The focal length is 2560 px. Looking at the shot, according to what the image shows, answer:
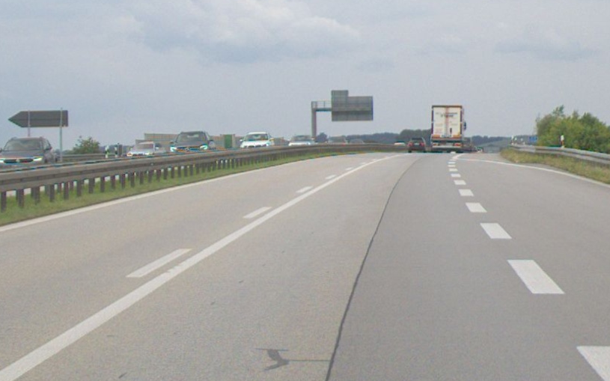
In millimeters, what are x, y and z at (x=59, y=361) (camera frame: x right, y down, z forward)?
(-1521, 1055, 15981)

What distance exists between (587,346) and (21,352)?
387cm

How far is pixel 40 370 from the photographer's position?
15.4 metres

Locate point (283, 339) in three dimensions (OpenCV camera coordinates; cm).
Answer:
(-15, 102, 1768)

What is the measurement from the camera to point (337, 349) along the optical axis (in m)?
17.1

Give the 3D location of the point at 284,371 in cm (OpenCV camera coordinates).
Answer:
(-13, 110, 1568)

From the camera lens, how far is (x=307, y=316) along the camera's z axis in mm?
20070

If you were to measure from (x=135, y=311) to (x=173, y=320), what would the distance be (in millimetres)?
974

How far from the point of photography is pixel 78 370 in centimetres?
1535

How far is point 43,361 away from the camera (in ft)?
52.9

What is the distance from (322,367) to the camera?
15706mm

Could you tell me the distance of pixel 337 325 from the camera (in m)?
19.4

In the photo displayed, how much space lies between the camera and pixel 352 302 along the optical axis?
21296mm

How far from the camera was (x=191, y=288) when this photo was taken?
23.3 meters
